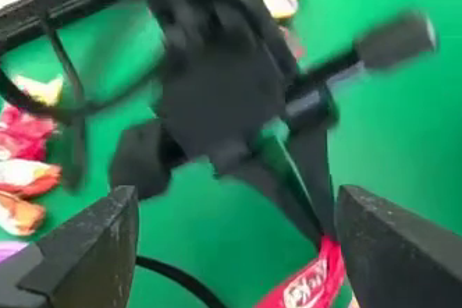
Looking at the image, how far left or right of the fingertips is the shiny red crinkled candy wrapper at [18, 135]? No need to be exact. Write numbers in words.
=> Seven inches left.
Range to the shiny red crinkled candy wrapper at [18, 135]? No need to be exact. Write numbers in words.
=> Seventeen inches.
